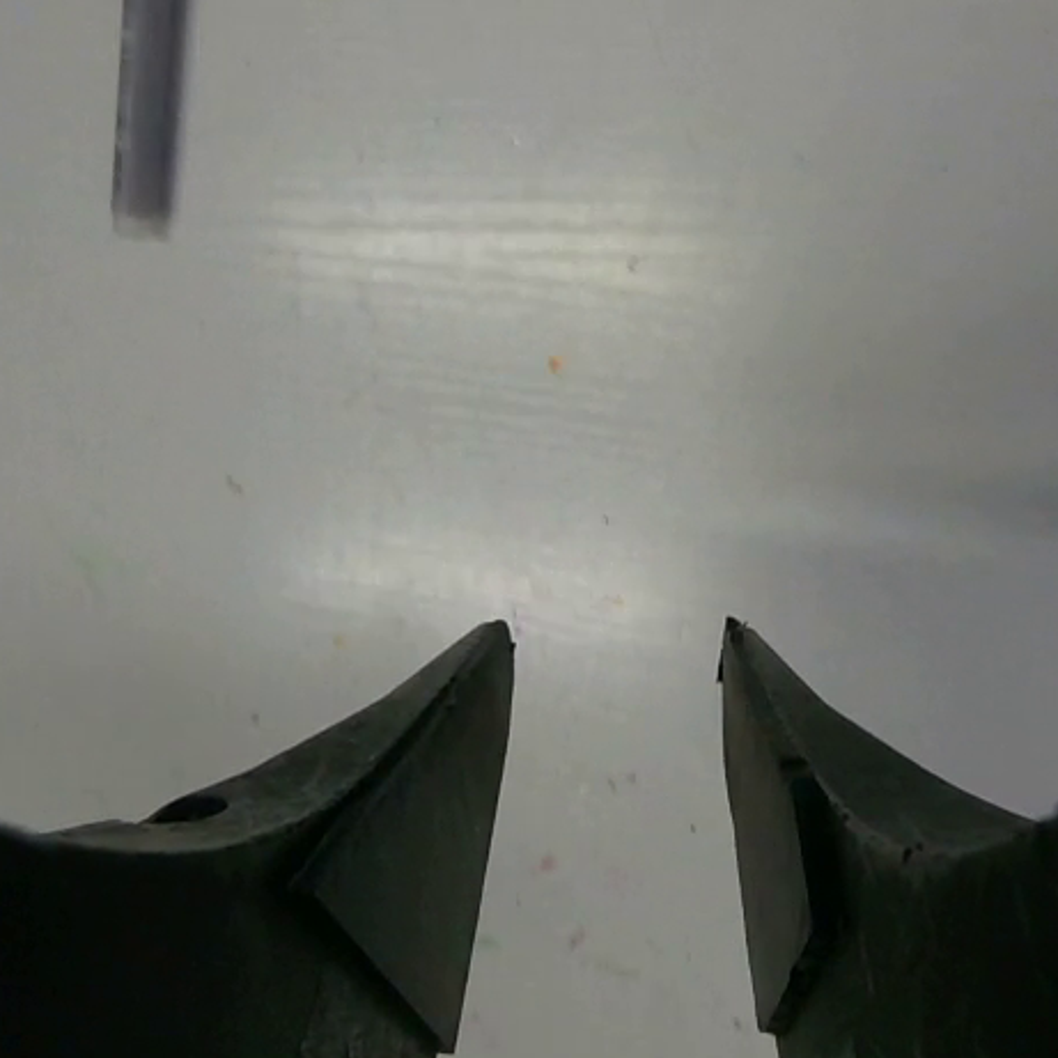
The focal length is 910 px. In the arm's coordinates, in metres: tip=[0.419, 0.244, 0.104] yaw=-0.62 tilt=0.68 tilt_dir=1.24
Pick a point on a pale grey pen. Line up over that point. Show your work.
Pale grey pen: at (154, 56)
Where the gripper would land: (708, 529)
Offset right in the picture ≈ -0.148 m
Offset up in the picture ≈ 0.123 m
Picture right, in the arm's axes = (cos(yaw), sin(yaw)) = (cos(-0.62), sin(-0.62)) = (0.814, -0.581)
Picture up, in the arm's axes = (-sin(yaw), cos(yaw)) = (0.581, 0.814)
Move = offset right × picture right + offset up × picture up = -0.148 × (0.814, -0.581) + 0.123 × (0.581, 0.814) = (-0.049, 0.186) m
Target = tip + move = (0.419, 0.244) + (-0.049, 0.186) = (0.370, 0.430) m
Distance to move = √((-0.049)² + 0.186²) = 0.192 m
Lined up before the move (within 0.02 m)? 0.192 ≥ 0.02, so no
